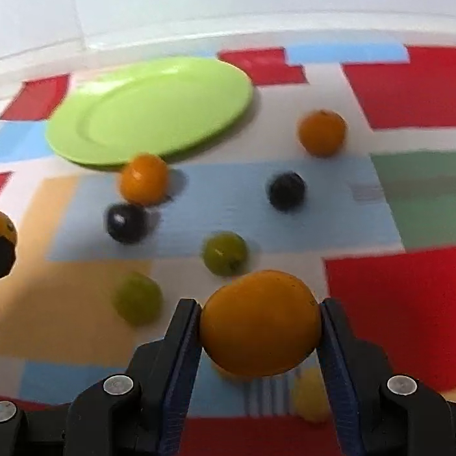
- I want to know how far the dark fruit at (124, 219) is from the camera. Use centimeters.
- It's 25.8 centimeters away.
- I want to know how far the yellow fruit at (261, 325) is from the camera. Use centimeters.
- It's 10.3 centimeters away.
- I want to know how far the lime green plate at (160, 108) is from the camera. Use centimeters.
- It's 40.8 centimeters away.
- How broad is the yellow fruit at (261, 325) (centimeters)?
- The yellow fruit at (261, 325): about 3.4 centimeters.
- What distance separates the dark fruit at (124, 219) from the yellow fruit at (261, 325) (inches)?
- About 7.1 inches apart.
